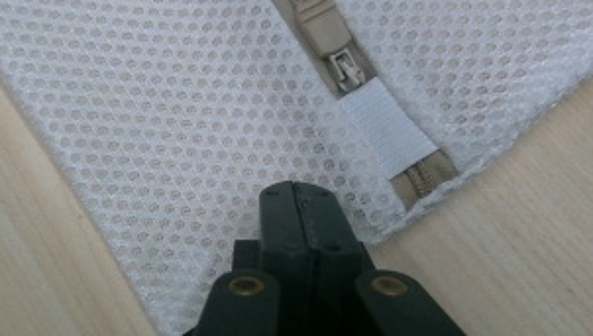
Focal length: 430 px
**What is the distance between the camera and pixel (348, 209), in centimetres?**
11.4 centimetres

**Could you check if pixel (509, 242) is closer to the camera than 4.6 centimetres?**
No

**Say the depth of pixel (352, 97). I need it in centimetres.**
11.9 centimetres

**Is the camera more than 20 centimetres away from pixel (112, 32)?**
No

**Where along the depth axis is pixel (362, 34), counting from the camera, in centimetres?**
12.2 centimetres

